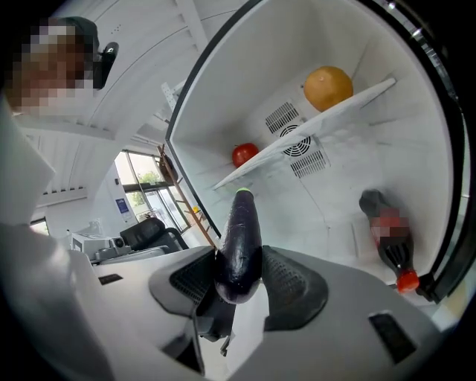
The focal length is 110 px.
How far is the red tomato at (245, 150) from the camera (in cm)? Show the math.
Physical size ≈ 7.6 cm
Endpoints: (232, 160), (254, 144)
Size in the image = √((254 - 232)² + (160 - 144)²) = 27 px
Depth = focal length · physical size / size in the image = 110 · 7.6 / 27 = 31.0 cm
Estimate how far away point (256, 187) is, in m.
0.364
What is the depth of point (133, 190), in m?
3.059
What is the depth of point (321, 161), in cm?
24.0
